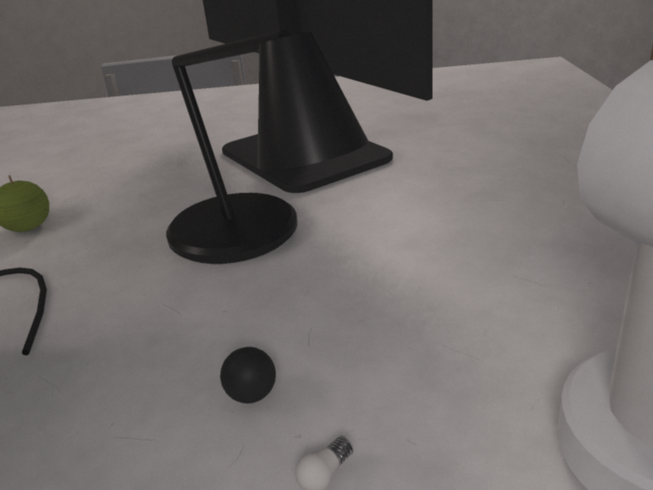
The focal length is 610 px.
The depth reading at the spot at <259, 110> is 18.5 in.
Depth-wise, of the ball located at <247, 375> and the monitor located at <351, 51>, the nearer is the ball.
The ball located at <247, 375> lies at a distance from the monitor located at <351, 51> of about 16.1 in.
